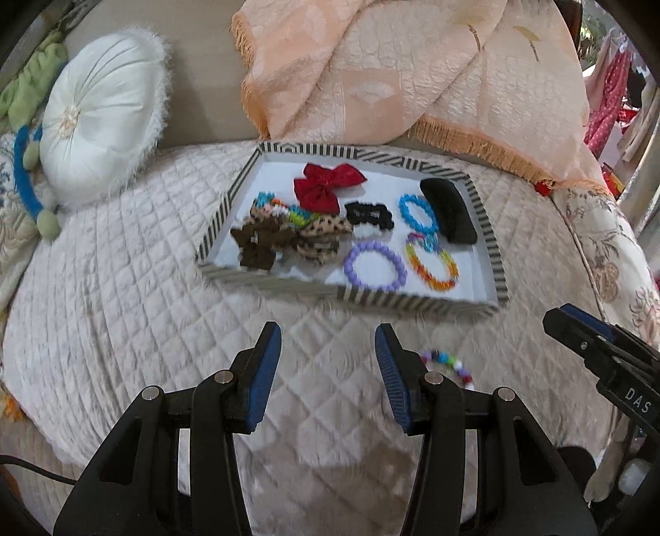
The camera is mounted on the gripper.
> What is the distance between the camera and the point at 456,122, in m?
0.344 metres.
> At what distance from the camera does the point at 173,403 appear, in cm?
6.5 centimetres.
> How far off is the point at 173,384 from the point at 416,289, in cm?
26.2 centimetres.
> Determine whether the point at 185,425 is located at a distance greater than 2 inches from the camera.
Yes.
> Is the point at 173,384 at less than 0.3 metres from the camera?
Yes.
